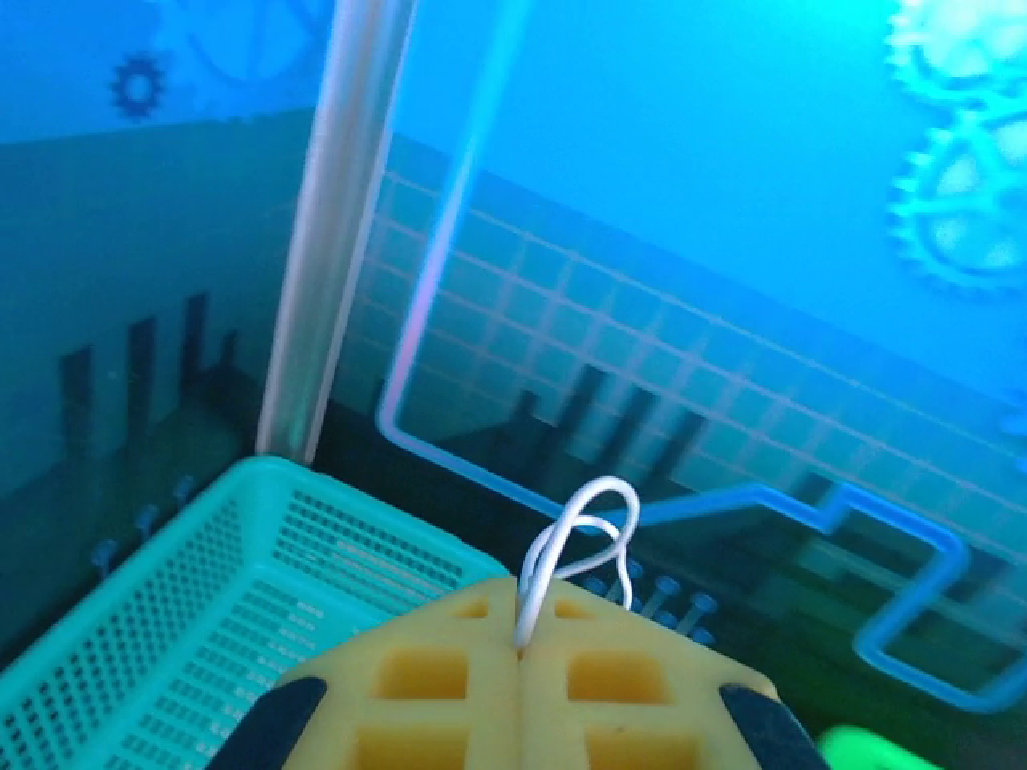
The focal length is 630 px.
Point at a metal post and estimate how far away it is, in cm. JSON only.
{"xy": [347, 148], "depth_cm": 43.7}
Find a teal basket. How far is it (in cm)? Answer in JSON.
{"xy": [283, 562], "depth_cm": 58.1}
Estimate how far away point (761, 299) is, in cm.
44.1
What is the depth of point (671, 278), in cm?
45.0
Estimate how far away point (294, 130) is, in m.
0.396
